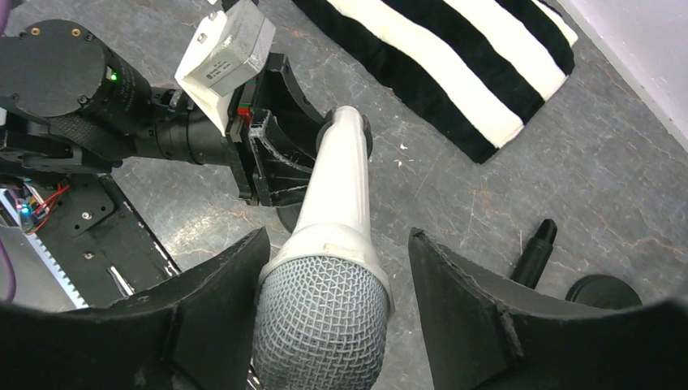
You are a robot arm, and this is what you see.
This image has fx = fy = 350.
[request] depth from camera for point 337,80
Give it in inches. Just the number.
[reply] 20.2
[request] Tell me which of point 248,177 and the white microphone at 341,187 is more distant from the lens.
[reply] point 248,177
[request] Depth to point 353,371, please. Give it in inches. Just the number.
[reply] 3.8
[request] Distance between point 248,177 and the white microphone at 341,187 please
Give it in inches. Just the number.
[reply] 5.1
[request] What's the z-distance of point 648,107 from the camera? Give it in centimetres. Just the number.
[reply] 53.9
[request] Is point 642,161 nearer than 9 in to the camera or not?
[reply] Nope.
